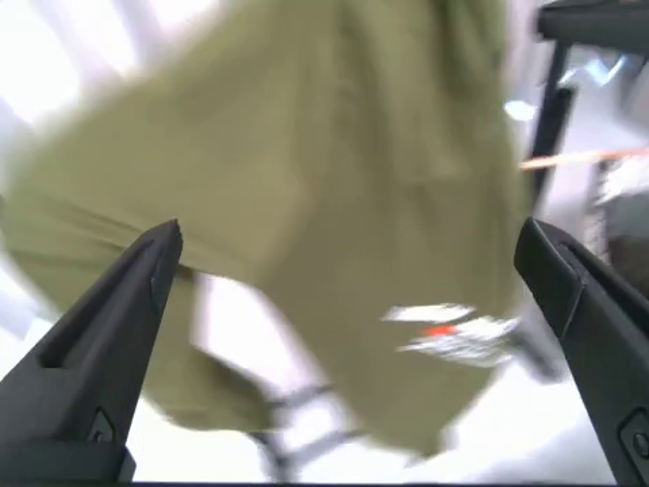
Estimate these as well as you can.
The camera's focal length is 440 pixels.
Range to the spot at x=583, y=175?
About 150 centimetres.
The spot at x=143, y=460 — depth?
About 121 centimetres.
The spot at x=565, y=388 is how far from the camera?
About 110 centimetres.
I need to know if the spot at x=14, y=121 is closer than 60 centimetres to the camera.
No.
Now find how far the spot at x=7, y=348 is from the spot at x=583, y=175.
About 203 centimetres.
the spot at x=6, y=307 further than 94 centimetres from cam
Yes.
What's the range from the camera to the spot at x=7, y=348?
About 144 centimetres.
